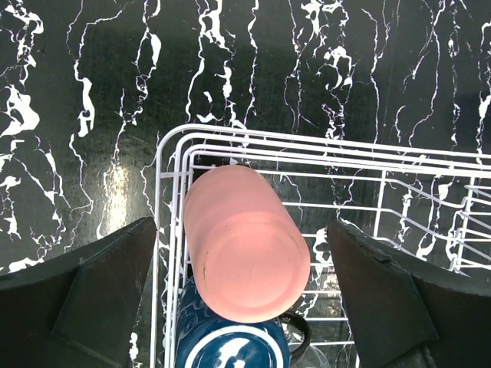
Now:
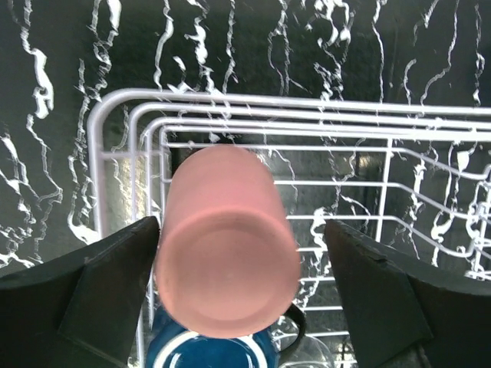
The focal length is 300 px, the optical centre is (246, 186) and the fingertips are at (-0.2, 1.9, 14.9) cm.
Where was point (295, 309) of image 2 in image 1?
[300, 318]
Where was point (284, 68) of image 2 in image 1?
[296, 106]
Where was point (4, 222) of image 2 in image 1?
[38, 230]
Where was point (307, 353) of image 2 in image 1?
[309, 361]
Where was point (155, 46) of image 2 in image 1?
[188, 81]
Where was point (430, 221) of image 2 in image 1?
[415, 243]
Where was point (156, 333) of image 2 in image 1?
[187, 332]
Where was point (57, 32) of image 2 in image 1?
[104, 64]
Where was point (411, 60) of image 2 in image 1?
[401, 105]
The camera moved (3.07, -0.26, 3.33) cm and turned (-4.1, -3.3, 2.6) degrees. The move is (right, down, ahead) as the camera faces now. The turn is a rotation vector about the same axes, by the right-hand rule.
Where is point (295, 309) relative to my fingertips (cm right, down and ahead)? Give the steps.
In image 1: (300, 318)
Lens distortion: small
Without the rotation = (300, 318) rotated by (4.1, 3.3, -2.6) degrees = (322, 292)
Shift in x = 322 - 295 = 27 px
Pixels from centre = 322 - 246 = 76 px
Depth = (focal length * move right - pixels from centre * move ahead) / shift = (300 * 3.07 - 76 * 3.33) / 27 = (921 - 253.08) / 27 = 667.92 / 27 = 24.7 cm
Right of the camera = (x - centre x) * depth / focal length = (295 - 246) * 24.7 / 300 = 4.0 cm
Down from the camera = (y - centre y) * depth / focal length = (309 - 186) * 24.7 / 300 = 10.1 cm
From the fingertips = (right, down, depth) - fingertips = (4.0, 10.1, 24.7) - (-0.2, 1.9, 14.9) = (4.2, 8.2, 9.8) cm
If I closed now, would that point be between the fingertips? no
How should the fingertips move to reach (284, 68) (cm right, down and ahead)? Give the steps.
In image 1: (296, 106)
Lens distortion: small
Without the rotation = (296, 106) rotated by (4.1, 3.3, -2.6) degrees = (311, 79)
Shift in x = 311 - 284 = 27 px
Pixels from centre = 311 - 246 = 65 px
Depth = (focal length * move right - pixels from centre * move ahead) / shift = (300 * 3.07 - 65 * 3.33) / 27 = (921 - 216.45) / 27 = 704.55 / 27 = 26.1 cm
Right of the camera = (x - centre x) * depth / focal length = (284 - 246) * 26.1 / 300 = 3.3 cm
Down from the camera = (y - centre y) * depth / focal length = (68 - 186) * 26.1 / 300 = -10.3 cm
From the fingertips = (right, down, depth) - fingertips = (3.3, -10.3, 26.1) - (-0.2, 1.9, 14.9) = (3.5, -12.2, 11.2) cm
If I closed now, would that point be between the fingertips? no
